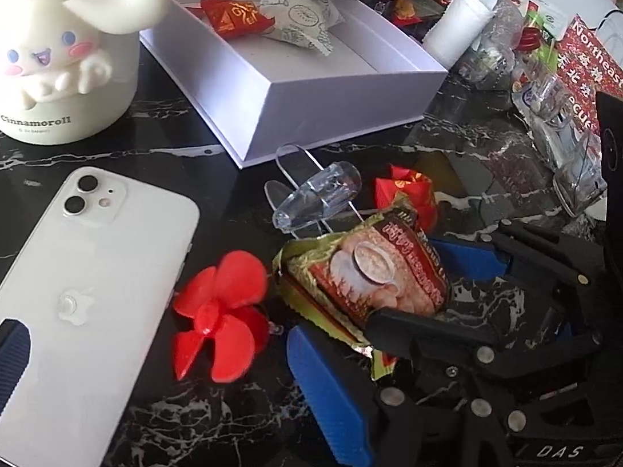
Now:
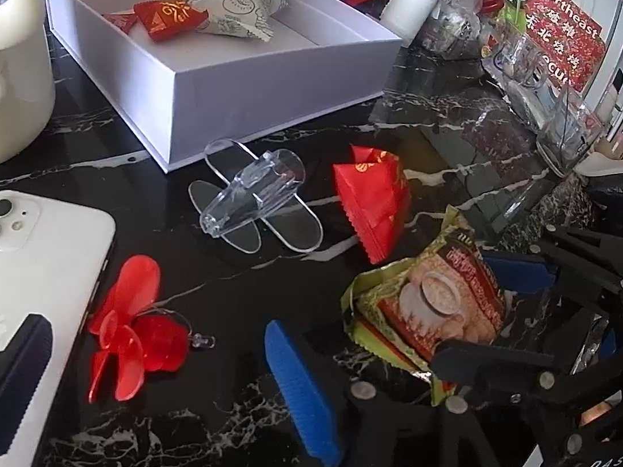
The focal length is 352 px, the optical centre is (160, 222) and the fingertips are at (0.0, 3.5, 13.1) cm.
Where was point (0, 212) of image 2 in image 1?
[85, 188]
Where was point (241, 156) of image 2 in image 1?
[305, 161]
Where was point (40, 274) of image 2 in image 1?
[128, 252]
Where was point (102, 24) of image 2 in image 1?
[190, 20]
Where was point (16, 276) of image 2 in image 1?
[103, 252]
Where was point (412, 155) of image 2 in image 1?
[440, 178]
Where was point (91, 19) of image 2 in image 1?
[178, 12]
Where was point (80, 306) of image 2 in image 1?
[168, 285]
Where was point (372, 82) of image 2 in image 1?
[416, 107]
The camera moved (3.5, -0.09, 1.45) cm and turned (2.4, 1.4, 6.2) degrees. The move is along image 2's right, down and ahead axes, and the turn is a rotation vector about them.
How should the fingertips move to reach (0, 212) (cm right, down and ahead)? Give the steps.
Match in image 1: (85, 188)
Lens distortion: too large to triangulate
Estimated depth ≈ 15.9 cm
Right of the camera ≈ -7.8 cm
Down from the camera ≈ -0.5 cm
Offset = (right, down, depth) − fingertips = (-7.8, -0.5, 15.9) − (0.0, 3.5, 13.1) = (-7.8, -4.0, 2.8) cm
Between the fingers? no
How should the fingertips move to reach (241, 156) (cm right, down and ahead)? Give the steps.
Match in image 1: (305, 161)
Lens distortion: too large to triangulate
Estimated depth ≈ 18.4 cm
Right of the camera ≈ 4.4 cm
Down from the camera ≈ -3.6 cm
Offset = (right, down, depth) − fingertips = (4.4, -3.6, 18.4) − (0.0, 3.5, 13.1) = (4.4, -7.1, 5.3) cm
Between the fingers? no
